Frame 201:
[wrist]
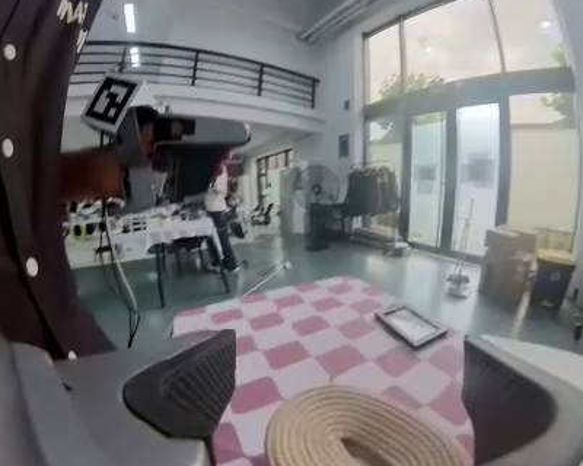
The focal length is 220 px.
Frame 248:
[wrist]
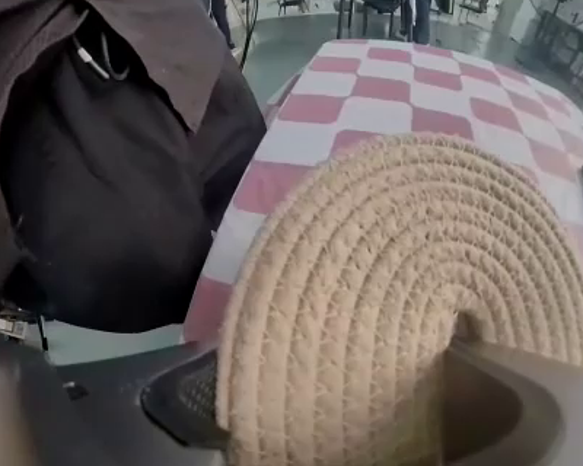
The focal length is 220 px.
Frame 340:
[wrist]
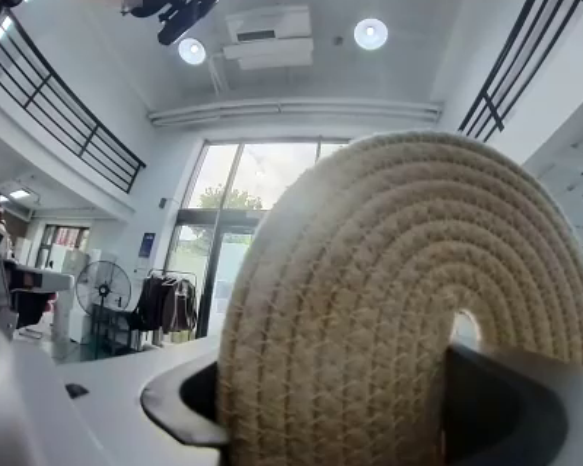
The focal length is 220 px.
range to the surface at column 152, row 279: 328 cm
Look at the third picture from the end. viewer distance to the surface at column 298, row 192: 476 cm
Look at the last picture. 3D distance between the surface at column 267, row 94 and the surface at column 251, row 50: 114 cm
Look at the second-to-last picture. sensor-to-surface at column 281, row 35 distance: 234 cm
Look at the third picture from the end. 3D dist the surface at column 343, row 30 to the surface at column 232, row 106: 298 cm
